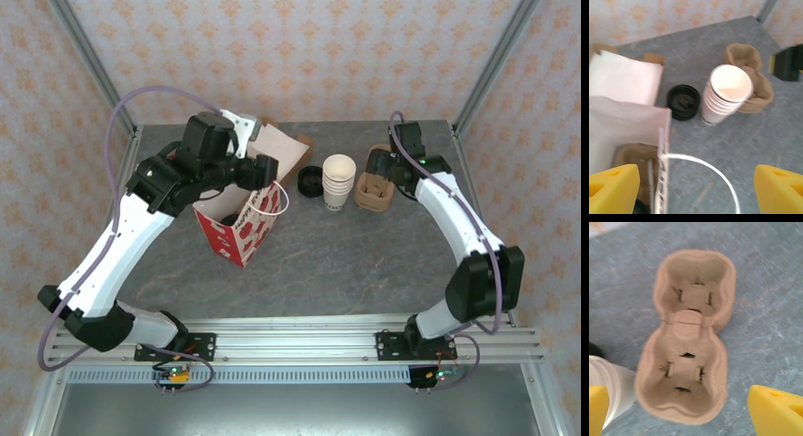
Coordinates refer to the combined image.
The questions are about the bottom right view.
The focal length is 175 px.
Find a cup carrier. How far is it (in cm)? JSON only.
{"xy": [684, 338], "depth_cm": 21.2}
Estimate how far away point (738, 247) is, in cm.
33.4
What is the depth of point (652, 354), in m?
0.21
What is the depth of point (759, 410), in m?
0.08
